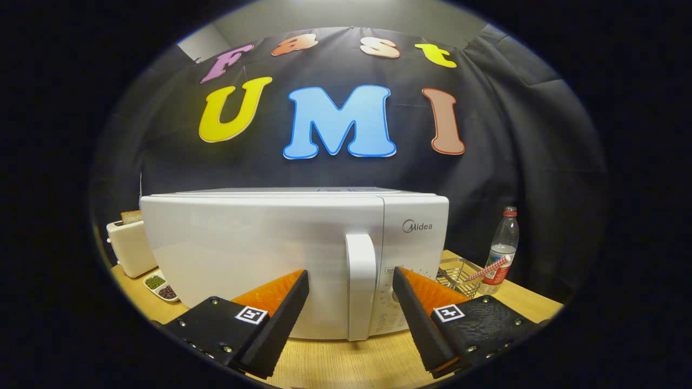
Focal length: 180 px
Prompt: quick q: the white microwave located at (x=295, y=254) under 30 cm from the cam?
Response: Yep.

Prompt: Give me the depth of the surface at (x=322, y=315).
Response: 13.8 cm.

Prompt: Is the surface at (x=260, y=215) less than 8 cm from the camera?
Response: Nope.

Prompt: Roughly how far is the surface at (x=391, y=281) from the white microwave located at (x=295, y=254) in the actual scene?
Response: 8.9 cm.

Prompt: Which is the closer of the two, the surface at (x=391, y=281) or the surface at (x=429, y=182)?
Response: The surface at (x=391, y=281).

